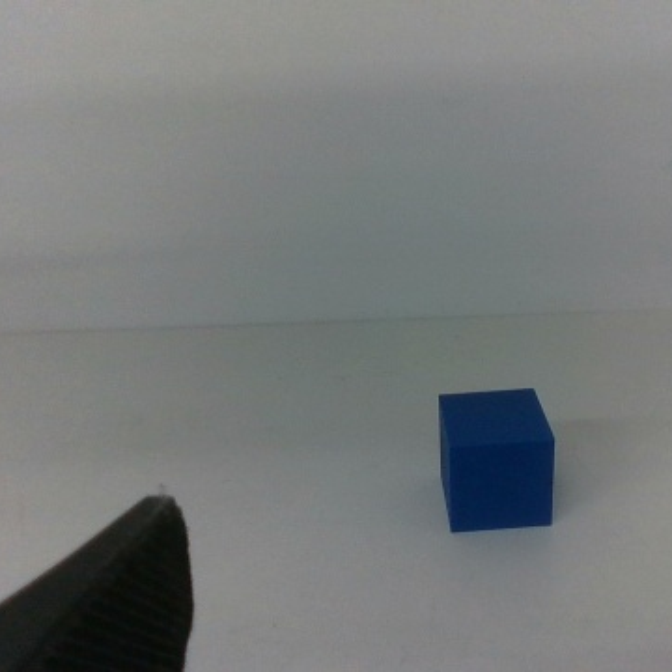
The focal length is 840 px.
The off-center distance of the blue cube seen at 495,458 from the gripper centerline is 0.04 meters to the right.
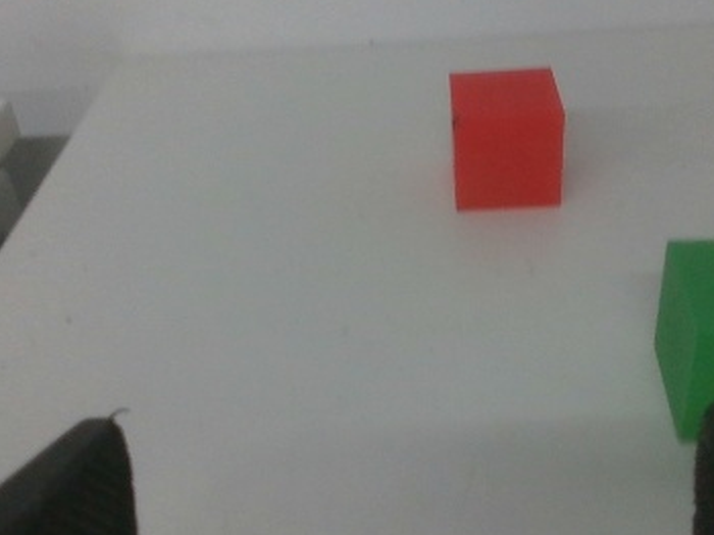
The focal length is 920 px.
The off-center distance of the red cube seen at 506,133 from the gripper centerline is 0.05 meters to the right.
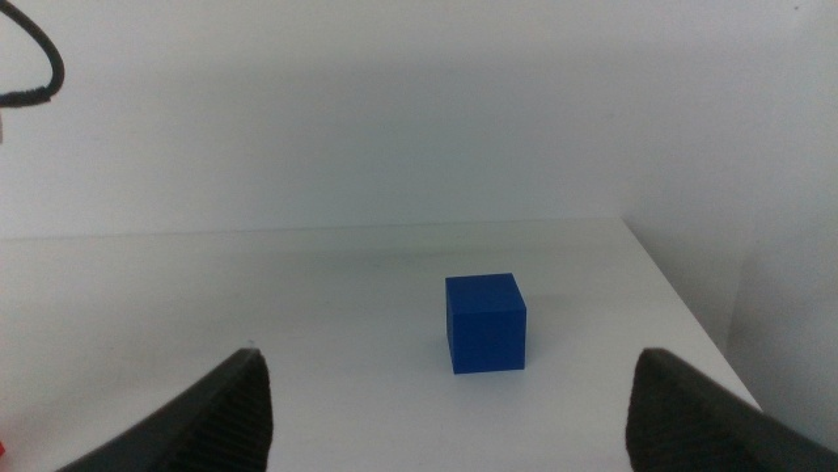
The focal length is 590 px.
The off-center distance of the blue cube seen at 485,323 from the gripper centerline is 0.04 meters to the right.
